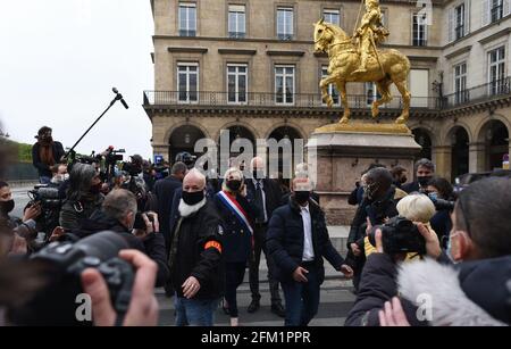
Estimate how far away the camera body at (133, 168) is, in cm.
709.6
